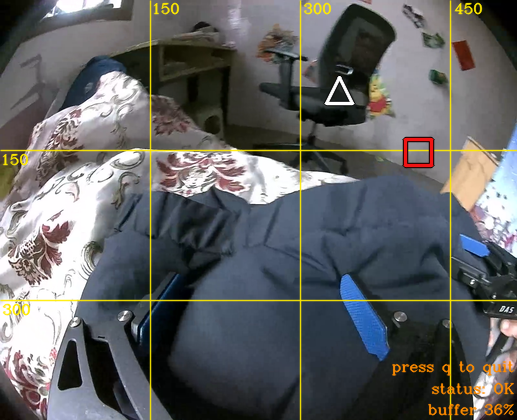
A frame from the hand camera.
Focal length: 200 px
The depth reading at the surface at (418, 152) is 1480 mm.
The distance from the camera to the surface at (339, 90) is 650 mm.
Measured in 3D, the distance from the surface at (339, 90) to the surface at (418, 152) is 1566 mm.
